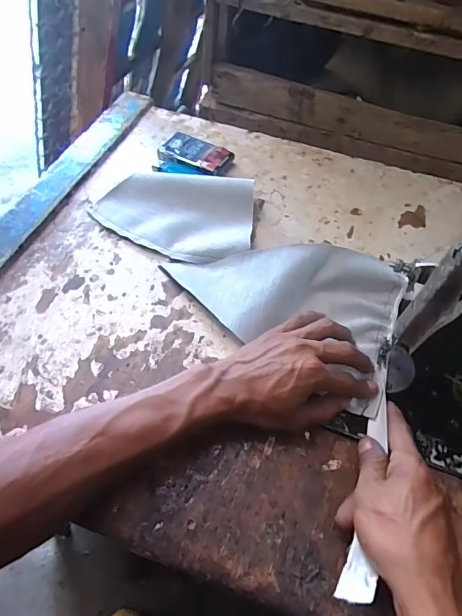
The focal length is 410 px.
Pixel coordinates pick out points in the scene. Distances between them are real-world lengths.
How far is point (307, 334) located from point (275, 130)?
48.7 centimetres

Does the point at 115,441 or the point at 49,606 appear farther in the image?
the point at 49,606

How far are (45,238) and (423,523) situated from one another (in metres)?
0.484

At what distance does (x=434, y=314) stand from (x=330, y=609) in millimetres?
244

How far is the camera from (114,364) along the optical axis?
1.367ft

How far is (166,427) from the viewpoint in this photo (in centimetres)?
33.0

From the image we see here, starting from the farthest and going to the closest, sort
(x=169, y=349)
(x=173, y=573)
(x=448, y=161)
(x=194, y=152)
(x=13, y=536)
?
(x=173, y=573), (x=448, y=161), (x=194, y=152), (x=169, y=349), (x=13, y=536)

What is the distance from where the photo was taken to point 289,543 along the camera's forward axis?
13.34 inches

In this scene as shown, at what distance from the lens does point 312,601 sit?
12.50 inches

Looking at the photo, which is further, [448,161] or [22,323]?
[448,161]

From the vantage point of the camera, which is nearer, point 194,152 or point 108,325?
point 108,325

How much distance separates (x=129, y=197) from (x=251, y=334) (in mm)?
252

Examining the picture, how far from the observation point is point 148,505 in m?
0.347

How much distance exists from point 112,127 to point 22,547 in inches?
22.20

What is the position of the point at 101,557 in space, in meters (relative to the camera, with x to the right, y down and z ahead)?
(-0.287, 0.556, 0.916)

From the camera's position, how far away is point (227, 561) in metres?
0.329

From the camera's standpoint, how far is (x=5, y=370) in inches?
15.88

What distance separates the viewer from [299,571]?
328 millimetres

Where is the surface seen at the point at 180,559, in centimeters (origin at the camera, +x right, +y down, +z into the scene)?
(-4.0, 20.2, 32.9)

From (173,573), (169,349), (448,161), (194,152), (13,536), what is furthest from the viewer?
(173,573)

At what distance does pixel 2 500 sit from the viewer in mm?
268

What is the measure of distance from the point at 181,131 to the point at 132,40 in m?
0.916

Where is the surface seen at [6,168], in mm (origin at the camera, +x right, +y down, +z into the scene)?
(-1007, -627, 1845)
